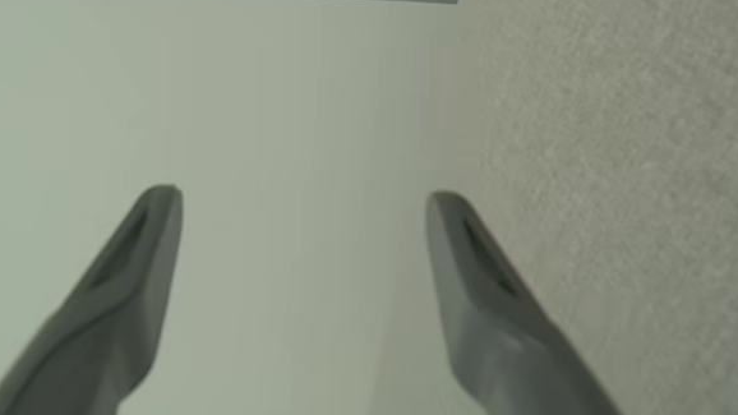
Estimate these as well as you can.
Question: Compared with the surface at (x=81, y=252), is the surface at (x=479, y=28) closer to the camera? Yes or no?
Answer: Yes

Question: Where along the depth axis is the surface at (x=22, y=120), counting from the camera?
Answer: About 72.4 centimeters

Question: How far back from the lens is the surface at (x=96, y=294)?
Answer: About 7.9 centimeters

